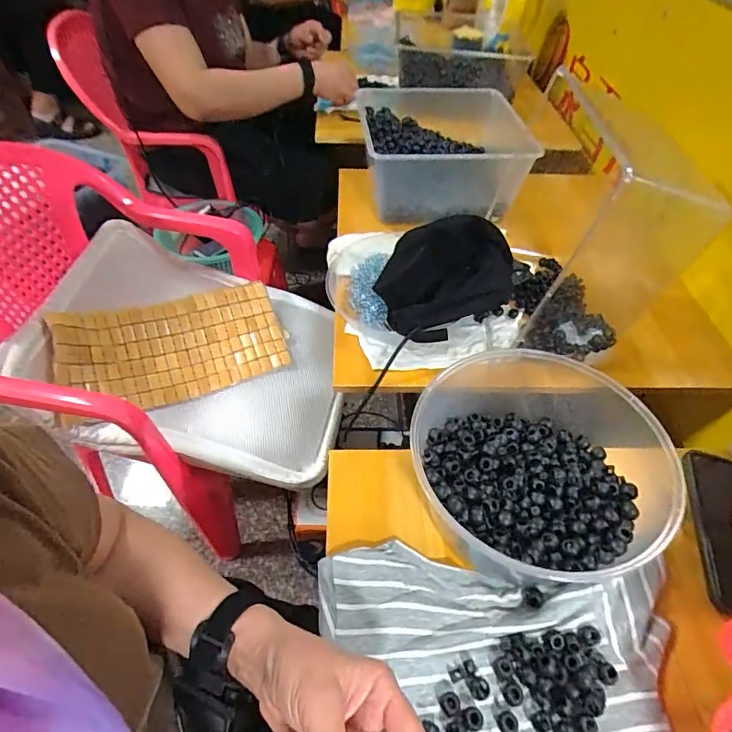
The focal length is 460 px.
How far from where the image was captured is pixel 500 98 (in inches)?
39.22

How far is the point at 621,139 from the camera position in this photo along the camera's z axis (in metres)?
1.052

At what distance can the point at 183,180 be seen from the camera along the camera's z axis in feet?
4.140

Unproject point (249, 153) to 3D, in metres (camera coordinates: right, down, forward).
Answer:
(-0.273, -0.499, 1.084)

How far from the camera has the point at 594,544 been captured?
0.401m

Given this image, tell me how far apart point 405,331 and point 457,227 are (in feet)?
0.493

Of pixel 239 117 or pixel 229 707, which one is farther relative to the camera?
pixel 239 117

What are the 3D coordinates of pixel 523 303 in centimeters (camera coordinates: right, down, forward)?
(25.3, -10.1, 74.1)

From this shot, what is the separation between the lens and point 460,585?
1.361 ft

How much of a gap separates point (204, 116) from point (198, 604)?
39.81 inches

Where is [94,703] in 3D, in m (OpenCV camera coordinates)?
(-0.128, 0.159, 0.218)

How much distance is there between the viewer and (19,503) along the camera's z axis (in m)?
0.258

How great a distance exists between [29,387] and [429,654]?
57.3cm

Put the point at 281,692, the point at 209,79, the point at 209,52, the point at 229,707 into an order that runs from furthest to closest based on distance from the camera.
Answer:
the point at 209,52 > the point at 209,79 > the point at 229,707 > the point at 281,692

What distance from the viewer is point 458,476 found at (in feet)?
1.430

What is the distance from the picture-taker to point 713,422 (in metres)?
0.718

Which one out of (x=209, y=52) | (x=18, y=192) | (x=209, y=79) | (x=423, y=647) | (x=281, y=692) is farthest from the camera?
(x=209, y=52)

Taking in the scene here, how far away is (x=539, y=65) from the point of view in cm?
135.7

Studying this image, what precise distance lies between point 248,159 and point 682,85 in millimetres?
970

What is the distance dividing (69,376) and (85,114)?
2.194 metres

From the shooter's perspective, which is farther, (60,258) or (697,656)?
(60,258)

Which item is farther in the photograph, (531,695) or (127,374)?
(127,374)

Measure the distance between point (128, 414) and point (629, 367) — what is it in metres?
0.678
